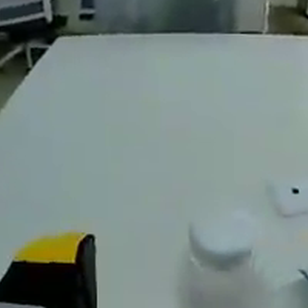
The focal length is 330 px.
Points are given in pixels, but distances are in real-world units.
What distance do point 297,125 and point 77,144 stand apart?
0.35 metres

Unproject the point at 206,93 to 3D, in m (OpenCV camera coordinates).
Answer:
(0.096, -0.110, 0.579)

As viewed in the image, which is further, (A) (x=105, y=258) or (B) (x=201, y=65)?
(B) (x=201, y=65)

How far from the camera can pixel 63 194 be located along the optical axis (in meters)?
0.41

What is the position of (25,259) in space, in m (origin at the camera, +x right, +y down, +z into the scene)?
(-0.045, 0.035, 0.099)

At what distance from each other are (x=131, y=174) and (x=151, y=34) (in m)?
0.52

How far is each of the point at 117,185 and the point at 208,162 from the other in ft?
0.41

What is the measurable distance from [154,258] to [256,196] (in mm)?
146

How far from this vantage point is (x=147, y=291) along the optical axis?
302mm

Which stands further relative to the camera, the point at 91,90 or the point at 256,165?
the point at 91,90

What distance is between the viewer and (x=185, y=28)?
0.90m

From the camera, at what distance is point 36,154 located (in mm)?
470

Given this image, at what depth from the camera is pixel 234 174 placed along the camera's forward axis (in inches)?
16.34

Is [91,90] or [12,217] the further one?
[91,90]

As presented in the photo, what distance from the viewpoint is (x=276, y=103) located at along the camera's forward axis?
21.11 inches

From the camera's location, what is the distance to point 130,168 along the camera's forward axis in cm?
44.0

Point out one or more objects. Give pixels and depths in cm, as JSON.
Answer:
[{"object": "white table", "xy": [185, 114], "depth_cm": 52.9}, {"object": "white cap", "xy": [222, 234], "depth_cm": 13.8}]

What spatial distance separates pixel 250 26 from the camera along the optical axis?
285.7 cm
